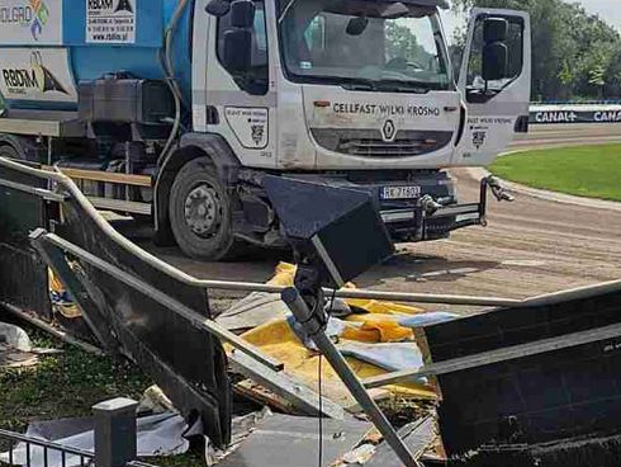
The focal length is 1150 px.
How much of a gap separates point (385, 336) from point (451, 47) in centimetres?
731

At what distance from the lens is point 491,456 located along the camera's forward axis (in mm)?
5007

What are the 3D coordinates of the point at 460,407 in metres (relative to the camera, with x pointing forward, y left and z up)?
(5.03, -0.66, -0.77)

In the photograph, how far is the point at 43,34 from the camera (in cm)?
1584

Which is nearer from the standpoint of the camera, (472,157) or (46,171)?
(46,171)

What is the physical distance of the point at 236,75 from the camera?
1261cm

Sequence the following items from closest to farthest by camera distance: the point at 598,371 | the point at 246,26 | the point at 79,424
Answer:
the point at 598,371, the point at 79,424, the point at 246,26

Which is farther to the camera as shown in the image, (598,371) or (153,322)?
(153,322)

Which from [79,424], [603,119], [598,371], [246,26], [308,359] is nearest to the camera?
[598,371]

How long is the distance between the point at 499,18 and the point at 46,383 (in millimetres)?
8329

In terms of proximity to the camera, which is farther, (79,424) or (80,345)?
(80,345)

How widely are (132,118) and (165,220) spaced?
1.29 metres

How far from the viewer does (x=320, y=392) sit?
625cm

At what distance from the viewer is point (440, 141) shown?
13.4 m

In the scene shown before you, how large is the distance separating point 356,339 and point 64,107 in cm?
914

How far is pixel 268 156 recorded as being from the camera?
40.8 feet

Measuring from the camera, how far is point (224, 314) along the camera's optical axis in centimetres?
888

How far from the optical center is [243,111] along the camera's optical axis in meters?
12.6

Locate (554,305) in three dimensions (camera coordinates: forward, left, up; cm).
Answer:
(473, -101, -30)

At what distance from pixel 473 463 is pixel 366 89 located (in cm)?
807

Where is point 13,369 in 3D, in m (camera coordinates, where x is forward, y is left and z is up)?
(8.07, 2.03, -0.94)

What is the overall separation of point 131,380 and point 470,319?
3.32 meters

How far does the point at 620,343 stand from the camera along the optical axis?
4643 mm
